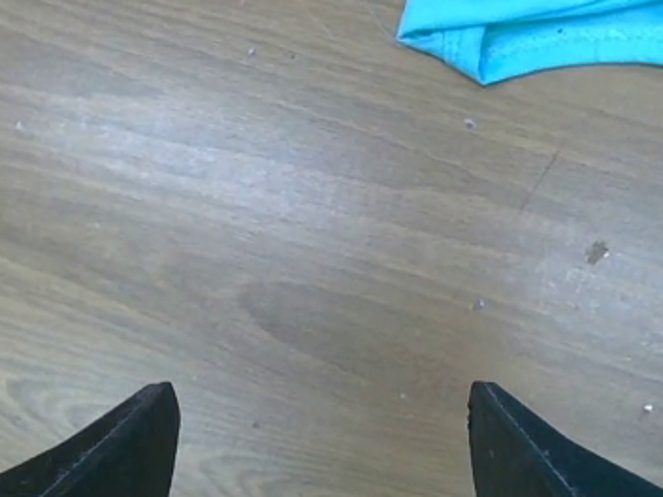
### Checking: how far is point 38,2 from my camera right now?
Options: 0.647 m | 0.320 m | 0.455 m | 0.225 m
0.320 m

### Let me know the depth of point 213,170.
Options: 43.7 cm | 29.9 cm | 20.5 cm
29.9 cm

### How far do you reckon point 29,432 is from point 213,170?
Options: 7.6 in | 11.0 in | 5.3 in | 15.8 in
5.3 in

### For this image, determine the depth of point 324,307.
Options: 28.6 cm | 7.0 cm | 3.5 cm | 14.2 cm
28.6 cm

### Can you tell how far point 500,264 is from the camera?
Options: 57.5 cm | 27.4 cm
27.4 cm

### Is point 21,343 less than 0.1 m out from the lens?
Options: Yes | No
No

